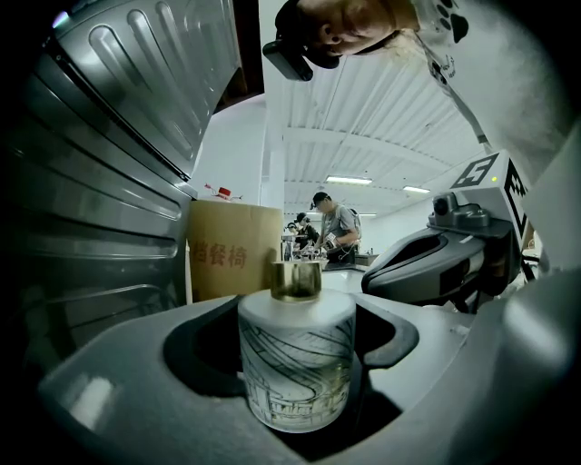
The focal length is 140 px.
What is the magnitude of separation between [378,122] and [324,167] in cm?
159.0

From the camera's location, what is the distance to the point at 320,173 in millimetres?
3378

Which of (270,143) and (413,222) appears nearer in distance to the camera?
(270,143)

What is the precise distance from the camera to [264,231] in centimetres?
55.7

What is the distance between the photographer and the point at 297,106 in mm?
1518

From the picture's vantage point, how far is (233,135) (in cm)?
117.6

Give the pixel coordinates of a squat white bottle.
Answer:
(298,363)

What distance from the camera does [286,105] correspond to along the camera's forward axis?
149.8cm

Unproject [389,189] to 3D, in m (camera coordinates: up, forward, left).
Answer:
(1.359, 3.896, -3.249)

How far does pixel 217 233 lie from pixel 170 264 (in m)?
0.28

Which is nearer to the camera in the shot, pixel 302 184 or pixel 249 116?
pixel 249 116

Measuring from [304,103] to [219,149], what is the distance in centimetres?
133.1

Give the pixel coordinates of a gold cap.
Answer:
(296,280)

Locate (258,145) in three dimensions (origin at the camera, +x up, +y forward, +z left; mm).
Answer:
(830, 1201, 332)

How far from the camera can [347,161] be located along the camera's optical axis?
2796 millimetres

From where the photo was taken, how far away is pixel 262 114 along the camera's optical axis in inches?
49.91

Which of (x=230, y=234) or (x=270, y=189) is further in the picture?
(x=270, y=189)

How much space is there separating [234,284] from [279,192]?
171.0 cm

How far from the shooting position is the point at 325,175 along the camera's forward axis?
3484 mm
